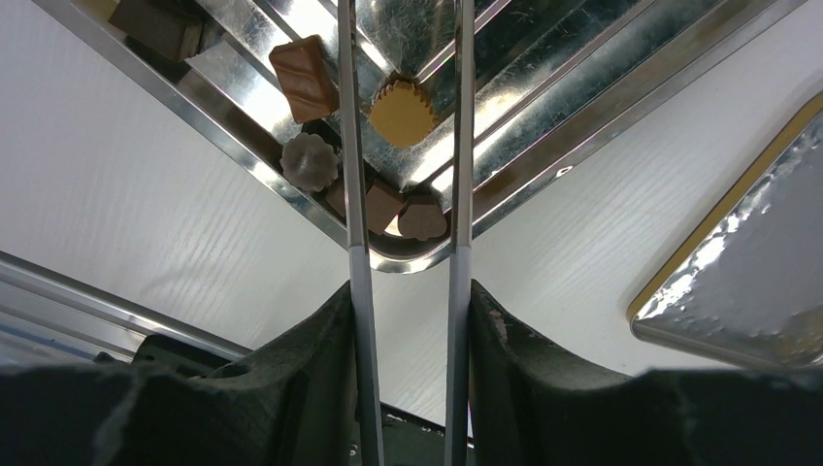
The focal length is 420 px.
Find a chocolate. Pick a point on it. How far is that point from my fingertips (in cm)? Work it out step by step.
Where the fingertips would meet: at (412, 286), depth: about 14.9 cm
Chocolate: at (295, 58), depth: about 18.3 cm
Ahead = object depth - fingertip depth = 18.3 - 14.9 = 3.4 cm
Right of the fingertips: about -5.2 cm
Down from the fingertips: about -9.5 cm
Total distance = sqrt(ahead^2 + right^2 + down^2) = sqrt(3.4^2 + (-5.2)^2 + (-9.5)^2) = 11.4 cm
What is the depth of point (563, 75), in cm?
20.3
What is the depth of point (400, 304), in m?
0.287
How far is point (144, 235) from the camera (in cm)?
25.3
